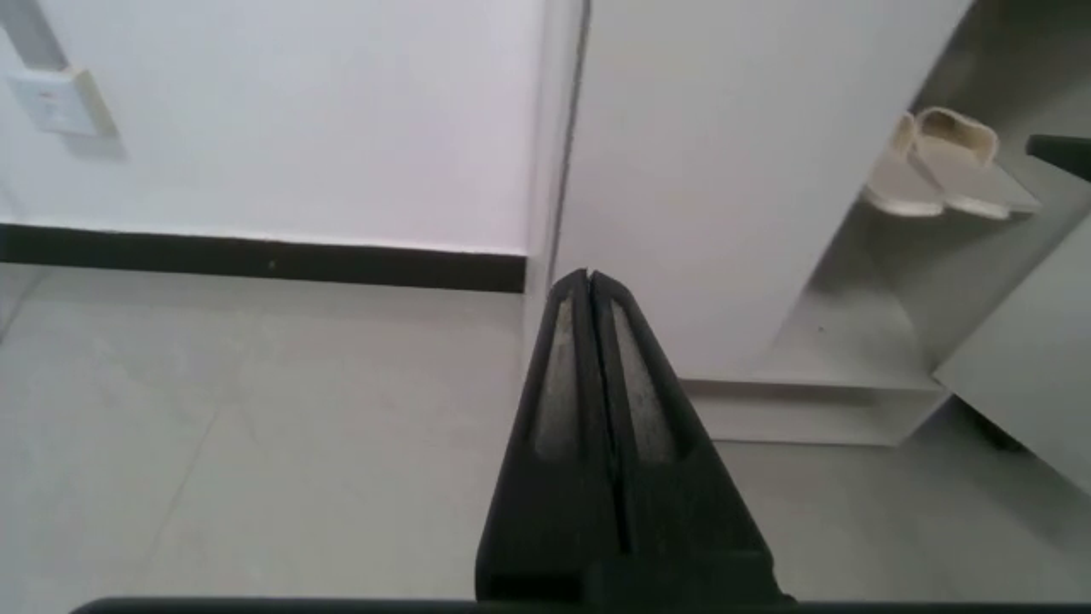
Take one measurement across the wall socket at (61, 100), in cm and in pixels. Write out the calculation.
True span ≈ 6.0 cm
Edge pixels: (61, 70), (61, 132)
Apparent span = 132 - 70 = 62 px
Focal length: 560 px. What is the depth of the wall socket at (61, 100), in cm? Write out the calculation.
Distance = focal length · true span / apparent span = 560 · 6.0 / 62 = 54.2 cm
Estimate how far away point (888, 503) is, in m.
0.585
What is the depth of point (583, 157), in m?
0.353
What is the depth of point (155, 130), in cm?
56.8
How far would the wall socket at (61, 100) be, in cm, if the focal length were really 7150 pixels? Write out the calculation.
Distance = focal length · true span / apparent span = 7150 · 6.0 / 62 = 691.9 cm
